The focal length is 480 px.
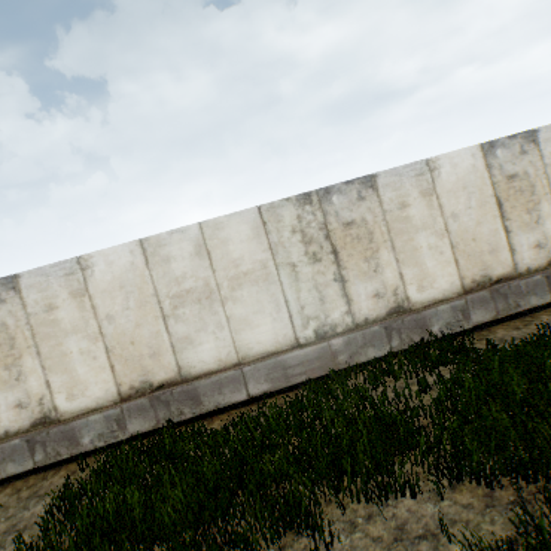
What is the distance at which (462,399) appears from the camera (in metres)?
6.86

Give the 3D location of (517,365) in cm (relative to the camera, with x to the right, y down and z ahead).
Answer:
(369, 136, 773)

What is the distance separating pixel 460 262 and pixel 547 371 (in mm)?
3469

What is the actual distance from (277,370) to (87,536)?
4.63m

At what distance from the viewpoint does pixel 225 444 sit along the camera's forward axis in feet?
26.4

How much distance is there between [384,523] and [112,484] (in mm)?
4310

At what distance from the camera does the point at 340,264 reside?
387 inches

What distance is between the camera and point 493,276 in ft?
34.2

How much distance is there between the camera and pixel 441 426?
6526 millimetres

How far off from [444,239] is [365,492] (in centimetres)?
612

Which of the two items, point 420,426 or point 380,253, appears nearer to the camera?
point 420,426

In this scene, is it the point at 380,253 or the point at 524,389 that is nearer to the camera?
the point at 524,389

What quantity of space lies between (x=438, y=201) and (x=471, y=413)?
4840 mm

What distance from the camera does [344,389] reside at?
8.86m

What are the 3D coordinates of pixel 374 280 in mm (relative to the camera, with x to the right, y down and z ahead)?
(1995, 79, 9978)

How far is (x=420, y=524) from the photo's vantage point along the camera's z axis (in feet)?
16.7

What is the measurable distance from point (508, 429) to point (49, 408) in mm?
7692

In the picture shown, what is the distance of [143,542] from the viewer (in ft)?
18.4

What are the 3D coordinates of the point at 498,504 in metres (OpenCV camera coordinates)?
(2.22, 2.28, 5.12)

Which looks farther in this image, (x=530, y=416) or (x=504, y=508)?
(x=530, y=416)

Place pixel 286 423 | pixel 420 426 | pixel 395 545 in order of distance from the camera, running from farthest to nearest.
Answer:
pixel 286 423
pixel 420 426
pixel 395 545

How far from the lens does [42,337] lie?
8844mm

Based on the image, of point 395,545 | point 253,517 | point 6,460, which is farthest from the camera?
point 6,460
